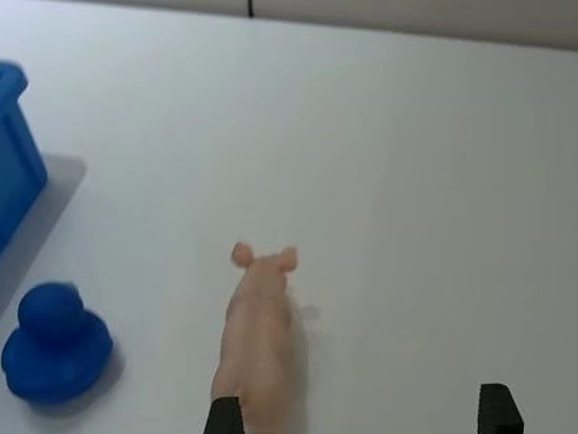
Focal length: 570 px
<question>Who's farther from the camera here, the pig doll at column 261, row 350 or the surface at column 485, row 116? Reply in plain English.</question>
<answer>It's the surface at column 485, row 116.</answer>
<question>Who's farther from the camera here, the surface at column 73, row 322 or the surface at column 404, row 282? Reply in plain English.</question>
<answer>It's the surface at column 404, row 282.</answer>
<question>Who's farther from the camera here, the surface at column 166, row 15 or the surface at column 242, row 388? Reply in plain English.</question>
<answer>It's the surface at column 166, row 15.</answer>
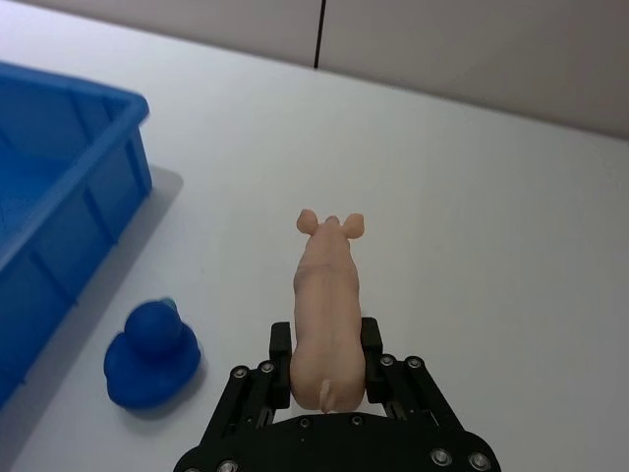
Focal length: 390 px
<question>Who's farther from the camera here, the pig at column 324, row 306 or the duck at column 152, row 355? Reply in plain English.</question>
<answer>It's the duck.</answer>
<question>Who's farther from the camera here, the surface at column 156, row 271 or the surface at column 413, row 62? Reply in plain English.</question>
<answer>It's the surface at column 413, row 62.</answer>
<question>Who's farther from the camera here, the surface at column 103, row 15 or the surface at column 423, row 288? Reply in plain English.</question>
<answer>It's the surface at column 103, row 15.</answer>
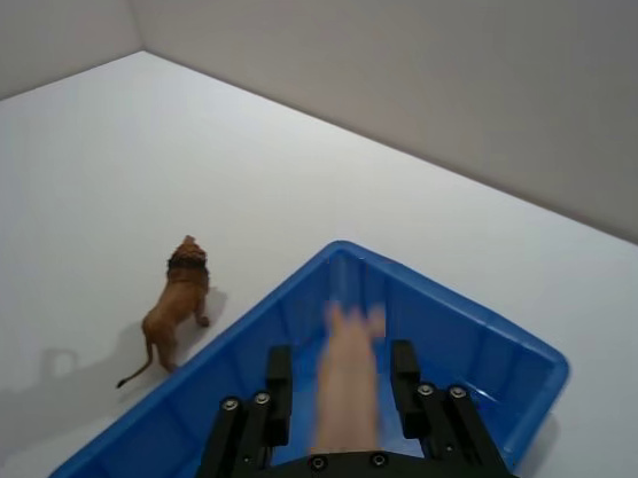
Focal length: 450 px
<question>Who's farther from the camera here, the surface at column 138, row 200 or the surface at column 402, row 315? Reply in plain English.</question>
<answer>It's the surface at column 138, row 200.</answer>
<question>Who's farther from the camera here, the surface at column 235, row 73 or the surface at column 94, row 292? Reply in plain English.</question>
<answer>It's the surface at column 235, row 73.</answer>
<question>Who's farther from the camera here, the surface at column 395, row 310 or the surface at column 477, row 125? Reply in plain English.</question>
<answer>It's the surface at column 477, row 125.</answer>
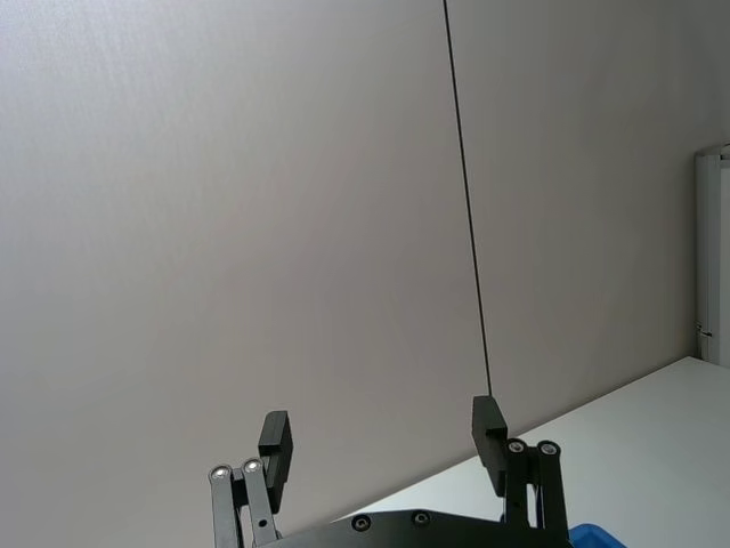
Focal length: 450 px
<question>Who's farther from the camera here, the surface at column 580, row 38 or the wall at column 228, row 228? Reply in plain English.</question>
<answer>It's the surface at column 580, row 38.</answer>
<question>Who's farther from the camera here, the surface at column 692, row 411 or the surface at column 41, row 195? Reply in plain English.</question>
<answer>It's the surface at column 692, row 411.</answer>
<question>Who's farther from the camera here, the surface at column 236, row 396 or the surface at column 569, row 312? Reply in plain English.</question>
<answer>It's the surface at column 569, row 312.</answer>
